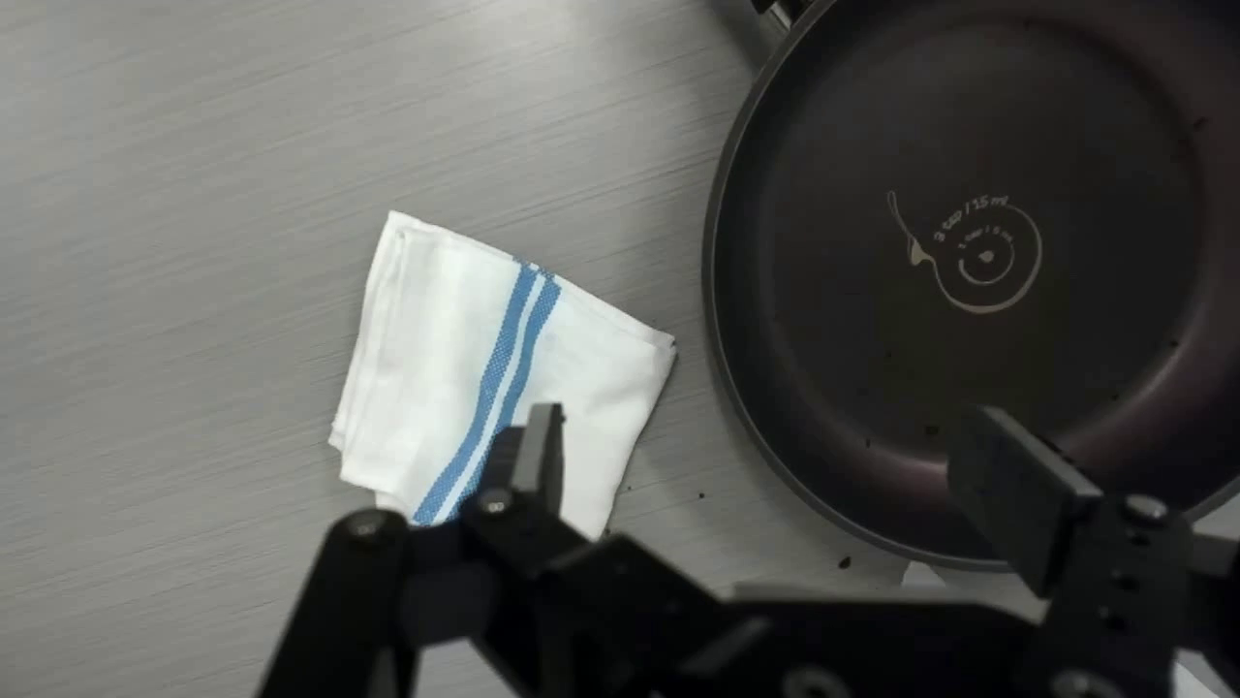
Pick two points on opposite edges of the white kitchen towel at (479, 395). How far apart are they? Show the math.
Real size ~ 16.3 cm
Edge pixels: (355, 346), (628, 455)
Apparent size = sqrt((628 - 355)**2 + (455 - 346)**2) = 294 px
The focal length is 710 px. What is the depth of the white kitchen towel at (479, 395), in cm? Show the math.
Depth = focal length * real size / apparent size = 710 * 16.3 / 294 = 39.4 cm
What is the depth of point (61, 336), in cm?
40.0
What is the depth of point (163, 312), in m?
0.395
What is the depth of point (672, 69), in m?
0.362
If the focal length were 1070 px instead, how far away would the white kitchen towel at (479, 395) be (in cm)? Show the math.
Depth = focal length * real size / apparent size = 1070 * 16.3 / 294 = 59.3 cm
